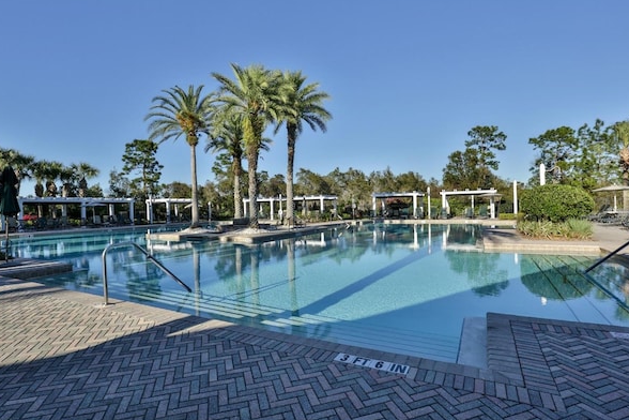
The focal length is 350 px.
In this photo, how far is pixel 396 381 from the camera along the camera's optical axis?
260cm

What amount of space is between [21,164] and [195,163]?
1771 cm

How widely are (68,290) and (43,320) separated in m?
1.82

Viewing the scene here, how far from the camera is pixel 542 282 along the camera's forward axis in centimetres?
682

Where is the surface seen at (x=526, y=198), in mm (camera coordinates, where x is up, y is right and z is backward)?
(397, 7477, -12301)

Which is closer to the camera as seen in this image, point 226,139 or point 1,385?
point 1,385

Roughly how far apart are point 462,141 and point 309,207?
19.2 meters

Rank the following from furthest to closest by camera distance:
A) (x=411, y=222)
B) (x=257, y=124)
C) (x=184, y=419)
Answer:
(x=411, y=222) → (x=257, y=124) → (x=184, y=419)

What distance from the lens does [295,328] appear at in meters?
4.63

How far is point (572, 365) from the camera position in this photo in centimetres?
278

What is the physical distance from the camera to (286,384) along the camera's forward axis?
8.51ft

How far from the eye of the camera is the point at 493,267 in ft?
27.6

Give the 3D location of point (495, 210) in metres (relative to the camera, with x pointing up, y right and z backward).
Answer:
(-0.05, 16.60, -31.95)

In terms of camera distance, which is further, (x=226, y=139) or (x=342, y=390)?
(x=226, y=139)

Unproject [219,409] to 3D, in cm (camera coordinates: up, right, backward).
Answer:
(-134, -63, -230)

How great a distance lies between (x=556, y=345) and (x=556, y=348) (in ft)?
0.28

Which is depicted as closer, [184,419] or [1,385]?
[184,419]

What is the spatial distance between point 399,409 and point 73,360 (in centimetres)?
288

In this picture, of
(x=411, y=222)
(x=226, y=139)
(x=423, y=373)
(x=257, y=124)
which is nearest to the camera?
(x=423, y=373)

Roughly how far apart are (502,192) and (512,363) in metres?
39.5

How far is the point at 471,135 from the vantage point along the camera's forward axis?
39561 mm

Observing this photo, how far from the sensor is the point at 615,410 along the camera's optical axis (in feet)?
7.21

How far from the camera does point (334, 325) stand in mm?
4752
